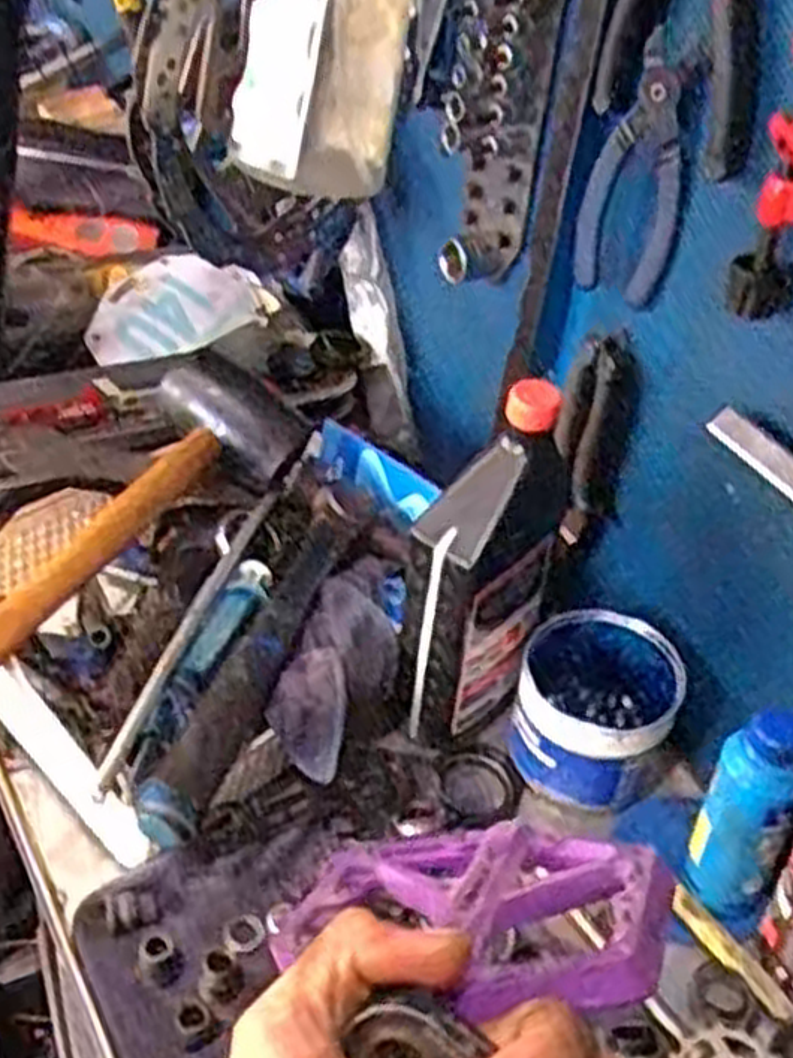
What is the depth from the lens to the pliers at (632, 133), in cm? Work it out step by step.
Edge pixels: (660, 26), (593, 288)
True size parallel to the image plane ≈ 16.2 cm
Apparent size = √((660 - 593)² + (288 - 26)²) = 270 px
Focal length ≈ 1150 px
Distance = focal length · true size / apparent size = 1150 · 16.2 / 270 = 69.0 cm
